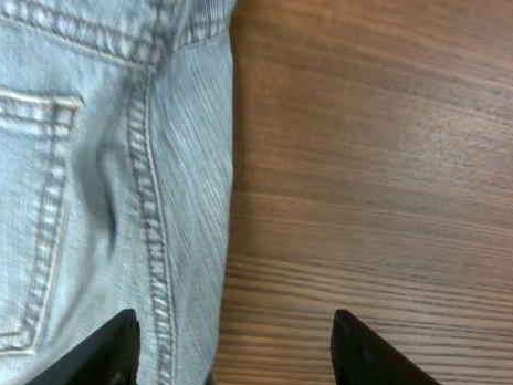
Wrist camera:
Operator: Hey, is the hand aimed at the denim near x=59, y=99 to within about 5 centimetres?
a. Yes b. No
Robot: b
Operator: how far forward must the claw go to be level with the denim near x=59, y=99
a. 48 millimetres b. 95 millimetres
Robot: b
